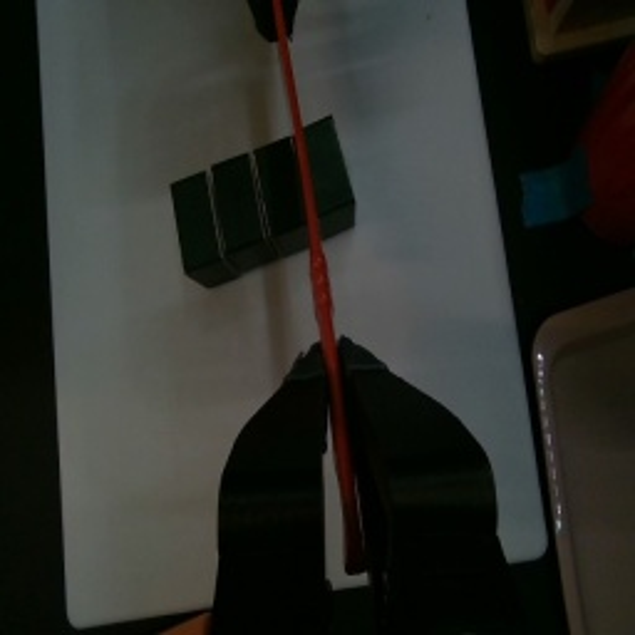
(1) Checking: how far is the spot at pixel column 147, row 80 from my camera right now?
[A] 0.243m
[B] 0.362m
Solution: [A] 0.243m
(2) The spot at pixel column 591, row 544 and the spot at pixel column 194, row 343: distance?
[A] 0.164m
[B] 0.234m
Solution: [B] 0.234m
(3) Estimate the true distance between the spot at pixel column 147, row 80 and the spot at pixel column 569, row 427.
[A] 0.078m
[B] 0.293m
[C] 0.566m
[D] 0.151m
Solution: [B] 0.293m
(4) How far off is the spot at pixel column 306, row 43 from whoever took this picture?
[A] 0.239m
[B] 0.336m
Solution: [A] 0.239m
(5) Could you tell me how far apart the spot at pixel column 217, row 398 and the spot at pixel column 164, row 616 really are?
[A] 0.051m
[B] 0.095m
Solution: [B] 0.095m
